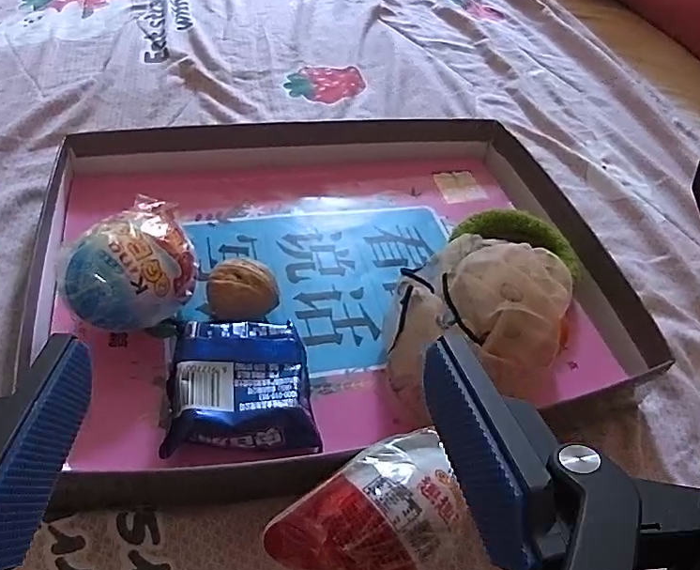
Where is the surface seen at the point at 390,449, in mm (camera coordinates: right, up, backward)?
(15, -58, -198)

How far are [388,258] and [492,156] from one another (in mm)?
137

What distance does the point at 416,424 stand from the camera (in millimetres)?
253

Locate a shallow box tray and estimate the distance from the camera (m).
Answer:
[565,220], 0.348 m

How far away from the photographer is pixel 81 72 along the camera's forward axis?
1.356 feet

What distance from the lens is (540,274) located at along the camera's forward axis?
0.772 ft

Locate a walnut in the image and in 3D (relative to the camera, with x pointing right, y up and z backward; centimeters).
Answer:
(242, 286), at (-5.0, -0.1, -26.7)

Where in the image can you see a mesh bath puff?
[489, 299]

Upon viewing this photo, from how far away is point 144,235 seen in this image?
246 mm

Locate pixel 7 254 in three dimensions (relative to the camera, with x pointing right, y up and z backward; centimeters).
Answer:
(-19.0, 1.1, -28.4)

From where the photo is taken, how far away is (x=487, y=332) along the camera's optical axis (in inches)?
9.31

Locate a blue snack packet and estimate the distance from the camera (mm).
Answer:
(240,388), 230 mm

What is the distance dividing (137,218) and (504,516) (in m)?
0.219

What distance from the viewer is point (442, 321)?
24.2 centimetres

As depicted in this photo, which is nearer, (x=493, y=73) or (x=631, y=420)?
(x=631, y=420)

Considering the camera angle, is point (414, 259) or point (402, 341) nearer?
point (402, 341)

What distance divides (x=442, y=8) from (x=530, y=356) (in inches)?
19.58

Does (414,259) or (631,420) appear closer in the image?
(631,420)

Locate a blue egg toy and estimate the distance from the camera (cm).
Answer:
(128, 270), 23.6 cm

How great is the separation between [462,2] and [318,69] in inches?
9.72

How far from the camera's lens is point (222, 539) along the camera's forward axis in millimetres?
208

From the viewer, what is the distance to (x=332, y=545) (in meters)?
0.175
